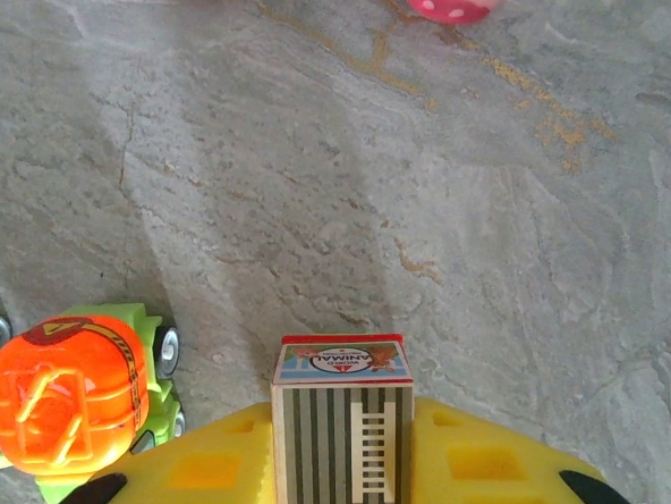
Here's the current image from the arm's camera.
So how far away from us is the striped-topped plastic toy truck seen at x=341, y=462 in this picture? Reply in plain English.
Around 8.1 cm.
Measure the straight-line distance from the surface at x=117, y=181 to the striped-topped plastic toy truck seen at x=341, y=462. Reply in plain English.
Somewhere around 8.5 cm.
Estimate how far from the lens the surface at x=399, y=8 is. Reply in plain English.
About 10.4 cm.
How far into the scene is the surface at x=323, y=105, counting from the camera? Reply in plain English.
The surface at x=323, y=105 sits about 10.8 cm away.
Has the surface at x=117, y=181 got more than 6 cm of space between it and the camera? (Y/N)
Y
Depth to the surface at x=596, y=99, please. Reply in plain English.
That's 10.6 cm.
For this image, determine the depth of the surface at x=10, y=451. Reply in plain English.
It's 8.2 cm away.
